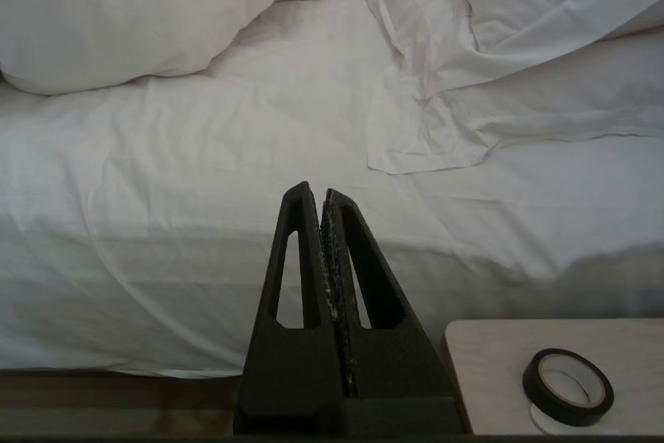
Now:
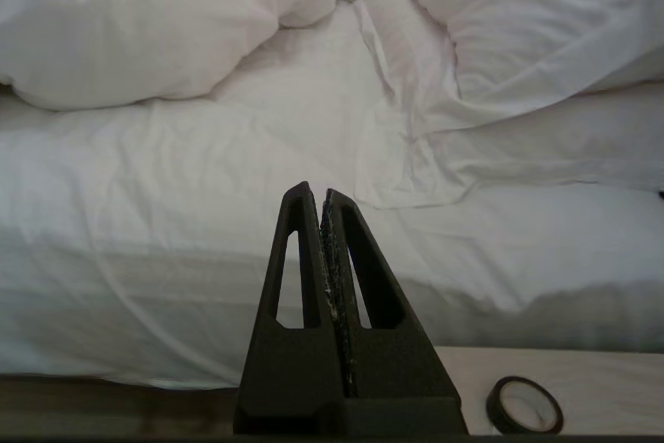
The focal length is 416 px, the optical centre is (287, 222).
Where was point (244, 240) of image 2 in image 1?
[249, 216]
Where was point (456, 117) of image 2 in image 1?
[473, 71]
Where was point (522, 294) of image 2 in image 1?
[556, 259]
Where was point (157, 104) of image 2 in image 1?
[151, 82]
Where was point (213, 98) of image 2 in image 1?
[211, 73]
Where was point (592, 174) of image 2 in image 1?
[627, 126]
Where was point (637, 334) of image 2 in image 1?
out of view
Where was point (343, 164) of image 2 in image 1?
[352, 131]
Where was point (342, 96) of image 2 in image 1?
[347, 64]
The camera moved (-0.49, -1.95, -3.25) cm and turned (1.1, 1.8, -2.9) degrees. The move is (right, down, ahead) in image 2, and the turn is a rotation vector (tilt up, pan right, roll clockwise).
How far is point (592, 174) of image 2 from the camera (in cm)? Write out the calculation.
Same point in image 1: (627, 126)
Lens distortion: too large to triangulate
Depth ≈ 48.2 cm
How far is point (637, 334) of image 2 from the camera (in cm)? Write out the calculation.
Same point in image 1: out of view, so can't triangulate
Depth ≈ 45.1 cm
